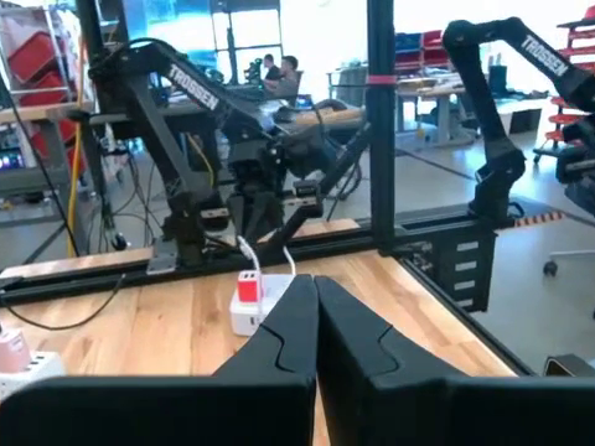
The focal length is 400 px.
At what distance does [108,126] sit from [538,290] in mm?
1898

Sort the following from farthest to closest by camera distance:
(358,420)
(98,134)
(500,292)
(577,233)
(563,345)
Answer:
(577,233), (500,292), (563,345), (98,134), (358,420)

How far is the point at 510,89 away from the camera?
178.82 inches

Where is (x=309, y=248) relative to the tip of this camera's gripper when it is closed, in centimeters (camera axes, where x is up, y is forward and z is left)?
(-2.9, 66.9, -1.6)

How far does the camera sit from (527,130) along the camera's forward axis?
14.234 ft

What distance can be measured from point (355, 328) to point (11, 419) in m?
0.05

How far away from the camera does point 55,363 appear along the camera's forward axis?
47.1cm

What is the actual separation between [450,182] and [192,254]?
321.2 centimetres

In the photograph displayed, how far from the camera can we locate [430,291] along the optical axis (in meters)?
0.63

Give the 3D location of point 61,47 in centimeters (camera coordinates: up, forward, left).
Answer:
(137.9, 306.2, 185.7)

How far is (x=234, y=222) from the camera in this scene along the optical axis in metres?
0.56

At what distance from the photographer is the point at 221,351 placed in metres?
0.52

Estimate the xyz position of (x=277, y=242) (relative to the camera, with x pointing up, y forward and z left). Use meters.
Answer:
(-0.036, 0.745, 0.039)

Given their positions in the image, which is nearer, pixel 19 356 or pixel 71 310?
pixel 19 356

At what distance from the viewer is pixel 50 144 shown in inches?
76.10

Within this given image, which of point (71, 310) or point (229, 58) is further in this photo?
point (229, 58)

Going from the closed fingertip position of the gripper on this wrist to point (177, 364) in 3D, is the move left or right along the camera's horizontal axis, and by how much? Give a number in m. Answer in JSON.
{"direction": "left", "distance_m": 0.159}

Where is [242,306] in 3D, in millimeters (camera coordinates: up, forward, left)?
(-115, 551, 77)

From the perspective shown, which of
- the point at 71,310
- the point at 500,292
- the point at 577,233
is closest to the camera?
the point at 71,310

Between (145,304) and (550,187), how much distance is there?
342.1 cm

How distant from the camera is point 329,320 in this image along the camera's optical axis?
0.08 meters

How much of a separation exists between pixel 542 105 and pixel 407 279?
14.482 ft

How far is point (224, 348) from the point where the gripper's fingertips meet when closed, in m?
0.46

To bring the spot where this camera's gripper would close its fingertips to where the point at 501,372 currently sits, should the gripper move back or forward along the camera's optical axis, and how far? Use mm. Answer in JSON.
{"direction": "forward", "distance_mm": 347}

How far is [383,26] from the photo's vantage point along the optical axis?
25.29 inches

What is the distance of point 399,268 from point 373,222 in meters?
0.11

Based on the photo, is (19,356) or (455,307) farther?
(455,307)
